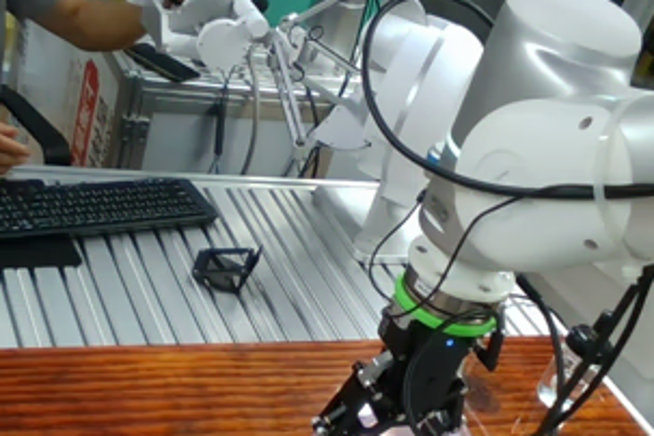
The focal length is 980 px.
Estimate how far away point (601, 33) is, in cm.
62.5
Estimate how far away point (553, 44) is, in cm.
63.1
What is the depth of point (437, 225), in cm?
74.5
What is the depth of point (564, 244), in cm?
53.2
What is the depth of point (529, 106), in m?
0.542
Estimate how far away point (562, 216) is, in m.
0.525
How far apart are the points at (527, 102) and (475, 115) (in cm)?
15.2
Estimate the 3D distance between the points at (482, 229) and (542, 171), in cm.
5.5
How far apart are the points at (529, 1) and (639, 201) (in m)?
0.217
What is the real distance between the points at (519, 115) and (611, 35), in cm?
13.4
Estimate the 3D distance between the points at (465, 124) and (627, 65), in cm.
13.1
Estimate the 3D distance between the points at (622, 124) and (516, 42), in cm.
18.1
